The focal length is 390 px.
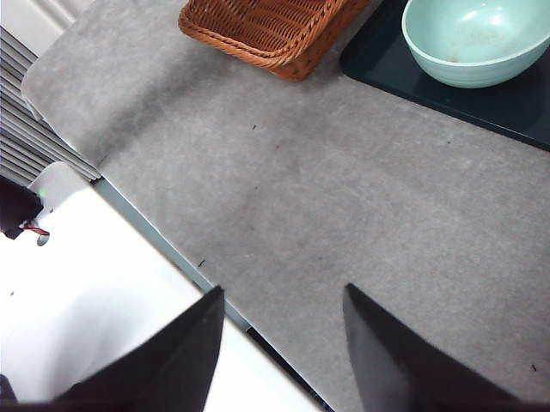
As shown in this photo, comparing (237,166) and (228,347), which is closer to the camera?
(228,347)

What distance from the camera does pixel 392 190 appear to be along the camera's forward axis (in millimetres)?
333

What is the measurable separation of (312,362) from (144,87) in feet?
1.38

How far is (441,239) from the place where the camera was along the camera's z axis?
0.30m

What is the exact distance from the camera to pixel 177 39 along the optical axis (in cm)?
54.7

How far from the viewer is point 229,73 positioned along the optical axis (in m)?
0.48

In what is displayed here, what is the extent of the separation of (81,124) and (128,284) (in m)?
0.28

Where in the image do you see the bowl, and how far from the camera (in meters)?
(473, 44), 0.359 meters

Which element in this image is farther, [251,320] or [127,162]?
[127,162]

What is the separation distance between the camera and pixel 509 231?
0.29 m

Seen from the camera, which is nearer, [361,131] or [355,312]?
[355,312]

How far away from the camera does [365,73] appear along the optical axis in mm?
394

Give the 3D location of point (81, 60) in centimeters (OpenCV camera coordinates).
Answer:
(-32.0, -23.1, 62.1)

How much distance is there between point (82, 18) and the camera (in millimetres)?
683

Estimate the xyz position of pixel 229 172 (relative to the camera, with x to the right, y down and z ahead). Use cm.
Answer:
(-5.6, -3.4, 40.9)

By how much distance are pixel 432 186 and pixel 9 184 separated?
0.47 metres

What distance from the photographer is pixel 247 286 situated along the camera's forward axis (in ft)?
1.13

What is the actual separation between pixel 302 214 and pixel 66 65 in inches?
20.34
